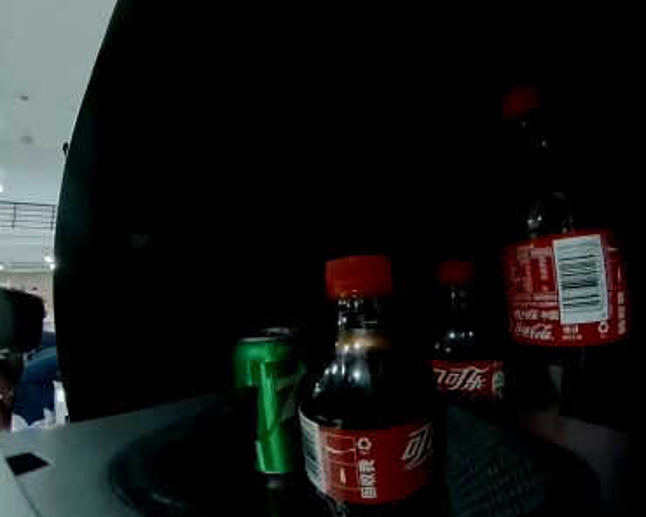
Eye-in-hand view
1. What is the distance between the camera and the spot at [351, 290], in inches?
~3.9 inches
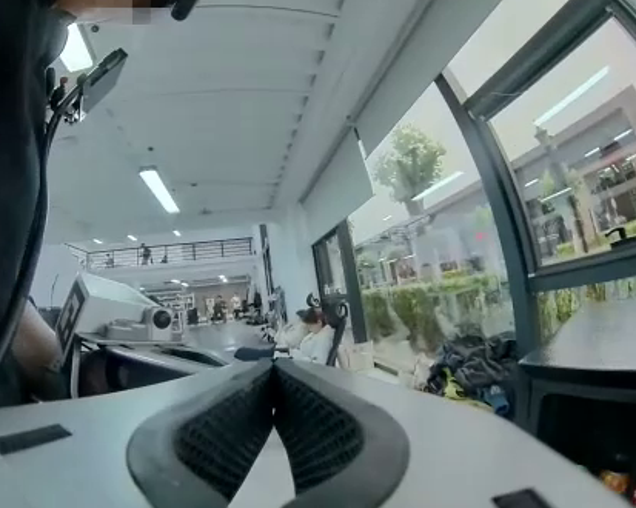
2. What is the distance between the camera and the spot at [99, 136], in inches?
~59.4 inches
